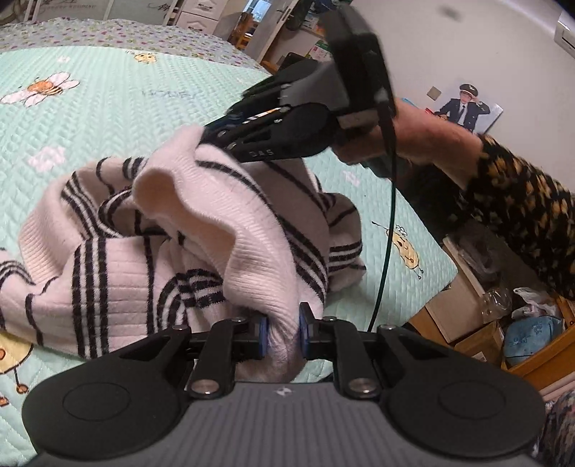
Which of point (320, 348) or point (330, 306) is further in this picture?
point (330, 306)

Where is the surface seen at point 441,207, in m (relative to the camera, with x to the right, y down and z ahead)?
(0.806, -0.184, 1.176)

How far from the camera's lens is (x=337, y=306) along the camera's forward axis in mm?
285

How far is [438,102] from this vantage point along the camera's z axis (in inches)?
53.26

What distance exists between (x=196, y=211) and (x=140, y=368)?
0.089m

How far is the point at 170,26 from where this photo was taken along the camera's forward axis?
38.30 inches

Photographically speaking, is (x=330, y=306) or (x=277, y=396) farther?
(x=330, y=306)

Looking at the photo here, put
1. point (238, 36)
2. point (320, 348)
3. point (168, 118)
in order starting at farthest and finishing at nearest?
1. point (238, 36)
2. point (168, 118)
3. point (320, 348)

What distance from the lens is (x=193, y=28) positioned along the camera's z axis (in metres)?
1.590

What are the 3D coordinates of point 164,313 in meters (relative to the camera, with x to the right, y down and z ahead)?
(-0.079, 0.047, 0.162)

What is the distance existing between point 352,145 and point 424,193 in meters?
1.250

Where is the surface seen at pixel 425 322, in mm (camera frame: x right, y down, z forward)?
(697, 383, 1134)

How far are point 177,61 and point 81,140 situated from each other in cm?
55.9

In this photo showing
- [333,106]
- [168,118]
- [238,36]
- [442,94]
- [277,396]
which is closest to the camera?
[277,396]

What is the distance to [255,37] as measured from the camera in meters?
2.358

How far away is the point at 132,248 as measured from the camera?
16.3cm

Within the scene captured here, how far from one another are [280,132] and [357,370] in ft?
0.499

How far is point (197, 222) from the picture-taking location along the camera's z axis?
0.452 ft

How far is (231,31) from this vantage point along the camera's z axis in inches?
129.11

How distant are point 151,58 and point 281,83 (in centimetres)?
64.3

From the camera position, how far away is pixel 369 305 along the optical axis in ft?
1.016

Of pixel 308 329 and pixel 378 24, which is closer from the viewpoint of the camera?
pixel 308 329

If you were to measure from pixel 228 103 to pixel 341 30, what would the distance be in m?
0.470
